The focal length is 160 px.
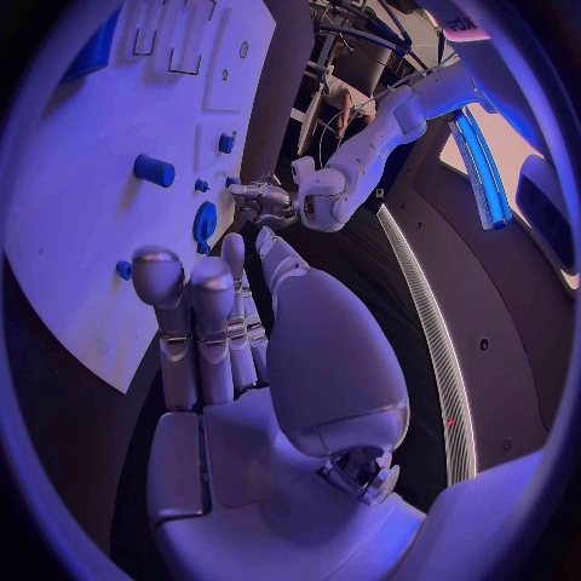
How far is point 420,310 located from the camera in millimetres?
1397

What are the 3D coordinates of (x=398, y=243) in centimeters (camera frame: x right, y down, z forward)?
(164.8, -54.3, 201.6)

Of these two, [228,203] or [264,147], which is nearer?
[228,203]

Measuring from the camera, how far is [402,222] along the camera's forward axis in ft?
6.824

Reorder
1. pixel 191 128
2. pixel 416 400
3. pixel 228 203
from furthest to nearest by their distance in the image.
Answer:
pixel 416 400, pixel 228 203, pixel 191 128

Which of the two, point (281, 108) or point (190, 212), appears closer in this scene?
point (190, 212)

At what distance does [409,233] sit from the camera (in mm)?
1869

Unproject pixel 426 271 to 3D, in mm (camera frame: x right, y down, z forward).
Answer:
(1614, -170, 1457)

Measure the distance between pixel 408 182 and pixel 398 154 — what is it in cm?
56.6

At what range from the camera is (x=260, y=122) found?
1.038 feet

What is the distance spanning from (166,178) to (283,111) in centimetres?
55.7

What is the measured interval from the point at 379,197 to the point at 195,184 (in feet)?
11.696

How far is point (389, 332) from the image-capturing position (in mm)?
1115

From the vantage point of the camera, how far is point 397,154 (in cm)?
218.4

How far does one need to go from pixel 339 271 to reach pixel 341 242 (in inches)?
15.04

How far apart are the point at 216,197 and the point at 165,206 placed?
13.5 centimetres

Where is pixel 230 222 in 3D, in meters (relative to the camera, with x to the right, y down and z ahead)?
(-0.145, -0.144, 0.402)

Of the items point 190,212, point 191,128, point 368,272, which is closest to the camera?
point 191,128

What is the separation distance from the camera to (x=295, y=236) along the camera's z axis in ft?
4.172

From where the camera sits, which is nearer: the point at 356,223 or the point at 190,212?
the point at 190,212

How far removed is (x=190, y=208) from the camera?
0.209 meters

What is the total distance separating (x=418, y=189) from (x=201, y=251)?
9.451 ft

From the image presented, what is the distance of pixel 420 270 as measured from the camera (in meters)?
1.529
